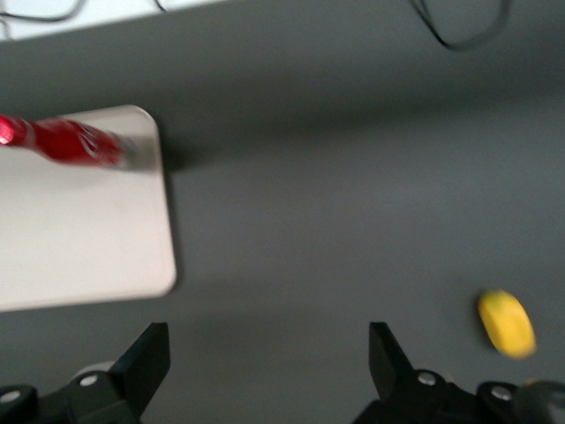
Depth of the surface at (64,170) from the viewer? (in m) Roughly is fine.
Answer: 0.49 m.
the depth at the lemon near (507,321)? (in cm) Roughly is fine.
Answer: 42 cm.
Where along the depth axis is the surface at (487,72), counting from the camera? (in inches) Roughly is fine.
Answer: 18 in.
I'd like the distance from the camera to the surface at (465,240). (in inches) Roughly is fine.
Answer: 18 in.
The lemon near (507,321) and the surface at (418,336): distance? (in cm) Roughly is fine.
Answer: 11 cm.
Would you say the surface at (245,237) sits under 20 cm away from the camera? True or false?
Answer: False.
